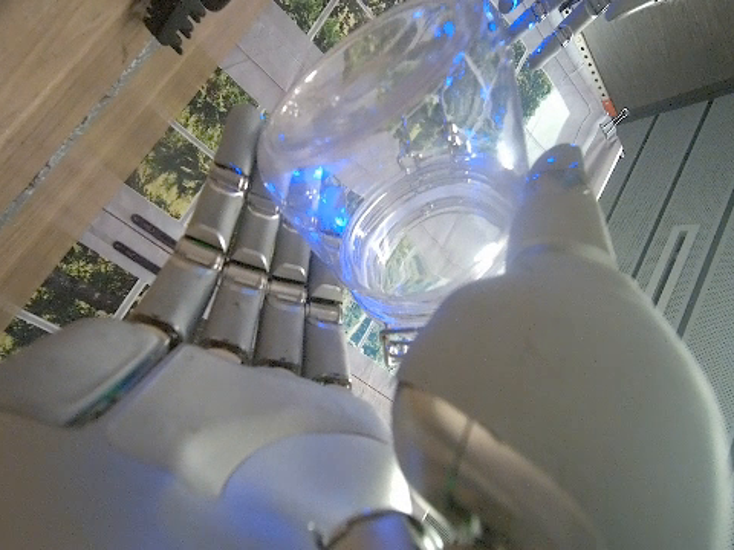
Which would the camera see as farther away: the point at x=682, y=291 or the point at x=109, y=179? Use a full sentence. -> Depth comparison of the point at x=682, y=291 and the point at x=109, y=179: the farther is the point at x=682, y=291.
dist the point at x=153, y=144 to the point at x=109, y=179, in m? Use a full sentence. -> Going straight from the point at x=153, y=144 to the point at x=109, y=179 covers 0.107 m.
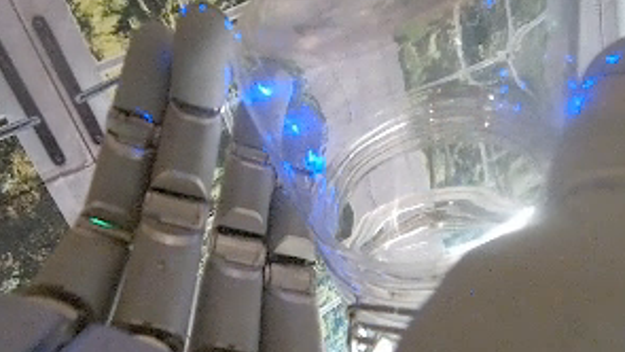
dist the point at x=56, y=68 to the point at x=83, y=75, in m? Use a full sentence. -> Going straight from the point at x=56, y=68 to the point at x=83, y=75 covers 0.026 m.
